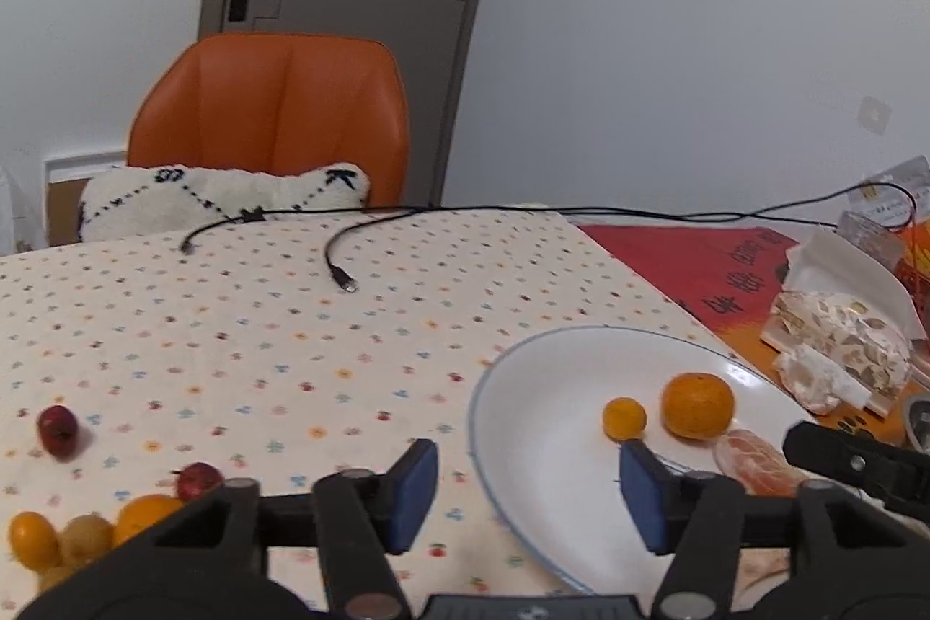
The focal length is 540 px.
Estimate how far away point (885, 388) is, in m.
0.371
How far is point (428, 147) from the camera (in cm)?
177.1
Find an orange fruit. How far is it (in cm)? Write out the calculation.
Pixel: (698, 403)
Opposite edges: (697, 373), (697, 440)
Apparent size = 440 - 373 = 67 px
True size ≈ 3.8 cm
Distance from the camera = focal length · true size / apparent size = 540 · 3.8 / 67 = 30.6 cm
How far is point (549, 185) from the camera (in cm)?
138.9
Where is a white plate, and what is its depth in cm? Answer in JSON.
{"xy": [542, 452], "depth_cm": 26.5}
